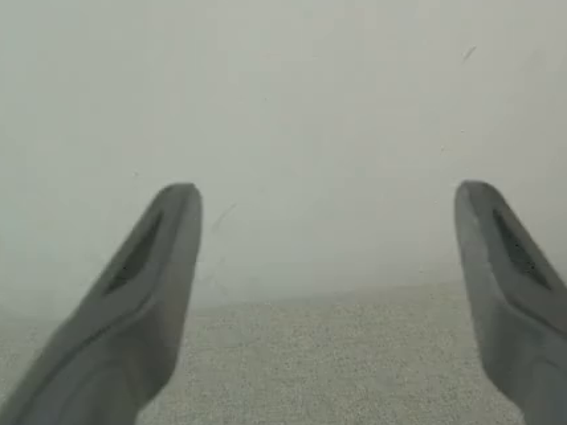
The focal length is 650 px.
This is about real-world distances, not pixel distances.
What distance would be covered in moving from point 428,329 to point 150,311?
1.022ft

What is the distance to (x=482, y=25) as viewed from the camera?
47.6 centimetres

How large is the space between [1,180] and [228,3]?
219 mm

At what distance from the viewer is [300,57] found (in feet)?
1.58

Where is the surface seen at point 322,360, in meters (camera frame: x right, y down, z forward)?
(0.021, 0.077, 0.361)

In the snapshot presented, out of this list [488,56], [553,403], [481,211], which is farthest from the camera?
[488,56]

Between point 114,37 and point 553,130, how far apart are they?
1.160 feet

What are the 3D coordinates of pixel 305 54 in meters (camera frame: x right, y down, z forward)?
(0.015, -0.117, 0.480)

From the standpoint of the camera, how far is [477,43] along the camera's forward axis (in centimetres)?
48.2

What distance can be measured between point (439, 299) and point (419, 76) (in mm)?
183

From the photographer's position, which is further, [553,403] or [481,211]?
[481,211]

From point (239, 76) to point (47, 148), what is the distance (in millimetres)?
153

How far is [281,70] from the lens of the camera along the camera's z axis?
19.11 inches

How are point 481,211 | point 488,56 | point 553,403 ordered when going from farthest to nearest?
point 488,56, point 481,211, point 553,403

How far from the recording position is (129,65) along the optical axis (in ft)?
1.57

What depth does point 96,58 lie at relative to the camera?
0.47 meters

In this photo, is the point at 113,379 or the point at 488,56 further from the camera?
the point at 488,56

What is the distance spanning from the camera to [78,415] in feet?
0.23

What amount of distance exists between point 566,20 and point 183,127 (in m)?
0.31

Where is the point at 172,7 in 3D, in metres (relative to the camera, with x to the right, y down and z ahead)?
(-0.079, -0.146, 0.458)

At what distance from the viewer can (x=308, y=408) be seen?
0.33 metres

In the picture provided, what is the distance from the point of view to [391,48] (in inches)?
18.93
